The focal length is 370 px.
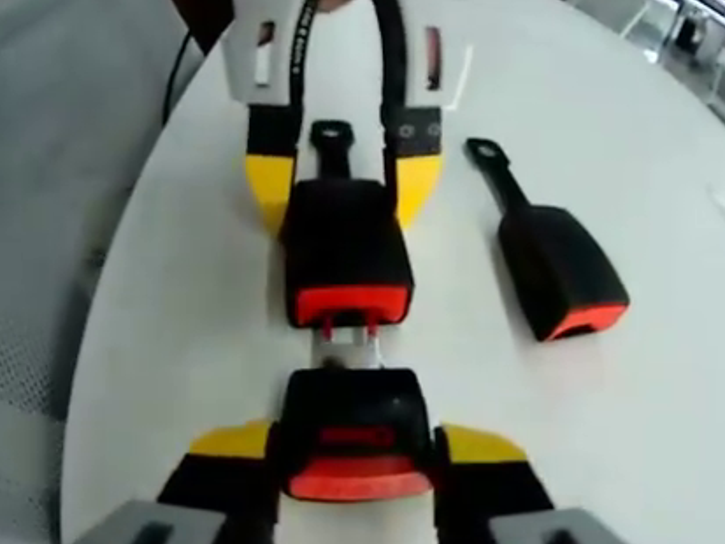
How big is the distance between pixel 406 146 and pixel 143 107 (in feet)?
0.690

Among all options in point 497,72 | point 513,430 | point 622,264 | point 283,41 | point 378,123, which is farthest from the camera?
point 497,72

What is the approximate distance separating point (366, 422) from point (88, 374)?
0.120 meters

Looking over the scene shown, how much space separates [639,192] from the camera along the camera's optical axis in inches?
10.04

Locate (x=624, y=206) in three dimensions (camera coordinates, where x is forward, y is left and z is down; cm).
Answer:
(23.7, -20.7, -5.0)

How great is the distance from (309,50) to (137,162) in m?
0.206

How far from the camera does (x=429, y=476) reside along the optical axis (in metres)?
0.106

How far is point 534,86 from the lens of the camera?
34.1 centimetres

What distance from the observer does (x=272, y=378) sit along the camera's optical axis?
13.9 centimetres

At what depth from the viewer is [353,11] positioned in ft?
1.390

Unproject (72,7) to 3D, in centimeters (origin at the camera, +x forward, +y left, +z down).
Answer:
(14.5, 19.8, -18.3)

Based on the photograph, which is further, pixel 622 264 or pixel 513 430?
pixel 622 264

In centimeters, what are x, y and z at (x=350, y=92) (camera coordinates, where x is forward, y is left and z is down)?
(27.2, 0.8, -14.4)

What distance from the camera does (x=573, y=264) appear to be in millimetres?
153

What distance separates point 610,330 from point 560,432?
0.069 m

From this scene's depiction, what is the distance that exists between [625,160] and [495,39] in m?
0.276

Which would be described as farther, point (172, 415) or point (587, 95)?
point (587, 95)

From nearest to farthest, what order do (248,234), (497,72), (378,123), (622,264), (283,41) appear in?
(283,41) → (248,234) → (622,264) → (378,123) → (497,72)

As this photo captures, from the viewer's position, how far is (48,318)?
0.134 m

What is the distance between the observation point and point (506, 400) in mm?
143

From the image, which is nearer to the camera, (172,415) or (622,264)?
(172,415)

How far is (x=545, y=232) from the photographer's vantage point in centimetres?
16.6

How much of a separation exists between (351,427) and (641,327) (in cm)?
18.2
